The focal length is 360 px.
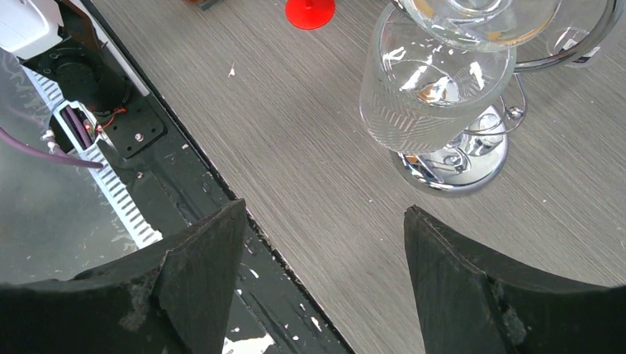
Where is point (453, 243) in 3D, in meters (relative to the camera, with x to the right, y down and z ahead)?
(0.040, 0.019, 0.099)

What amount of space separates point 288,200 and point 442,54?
0.331 meters

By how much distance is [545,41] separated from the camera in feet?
1.546

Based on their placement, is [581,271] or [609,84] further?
[609,84]

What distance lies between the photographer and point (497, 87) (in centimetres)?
15.2

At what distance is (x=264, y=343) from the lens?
417mm

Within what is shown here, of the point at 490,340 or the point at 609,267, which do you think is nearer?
the point at 490,340

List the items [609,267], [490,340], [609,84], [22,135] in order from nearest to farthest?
[490,340]
[609,267]
[609,84]
[22,135]

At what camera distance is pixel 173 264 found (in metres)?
0.086

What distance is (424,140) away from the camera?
0.188 meters

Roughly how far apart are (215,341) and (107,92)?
1.492ft

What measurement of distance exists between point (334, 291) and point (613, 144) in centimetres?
39.4

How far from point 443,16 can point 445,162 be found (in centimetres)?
33.2

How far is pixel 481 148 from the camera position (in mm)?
426

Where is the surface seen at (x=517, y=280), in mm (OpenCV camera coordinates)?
(42, 21, 71)

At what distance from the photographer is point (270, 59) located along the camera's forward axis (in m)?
0.514

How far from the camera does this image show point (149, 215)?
47.2 centimetres

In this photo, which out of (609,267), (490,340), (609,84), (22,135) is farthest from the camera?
(22,135)

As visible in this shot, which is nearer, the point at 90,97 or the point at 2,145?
the point at 90,97

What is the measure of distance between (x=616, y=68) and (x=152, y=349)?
1.986 feet

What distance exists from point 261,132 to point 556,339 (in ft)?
1.492

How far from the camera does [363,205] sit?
446mm

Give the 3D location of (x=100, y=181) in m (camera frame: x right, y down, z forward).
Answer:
(-0.287, 0.006, 0.493)
